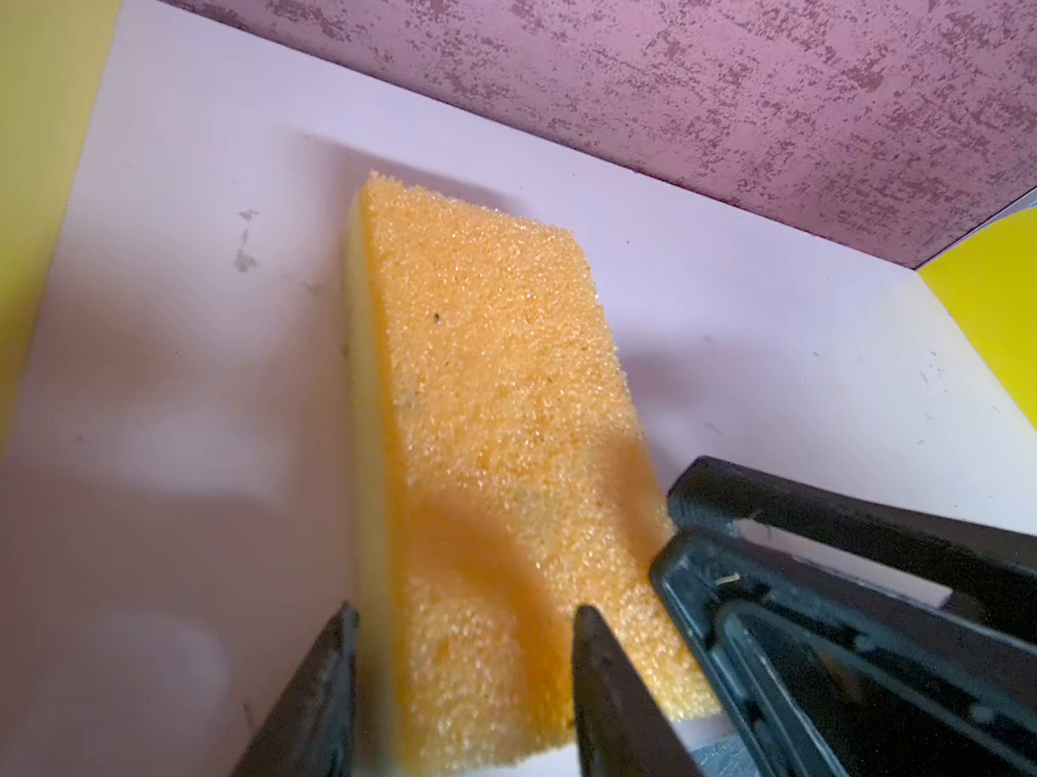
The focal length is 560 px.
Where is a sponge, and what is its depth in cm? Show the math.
Location: (510, 498)
Edge pixels: (409, 187), (548, 748)
Span in the image = √((548 − 409)² + (748 − 187)²) = 578 px
Physical span ≈ 11.4 cm
Distance = focal length × physical span / span in the image = 560 × 11.4 / 578 = 11.0 cm
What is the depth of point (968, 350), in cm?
35.9
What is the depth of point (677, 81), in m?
0.413
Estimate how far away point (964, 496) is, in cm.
24.9
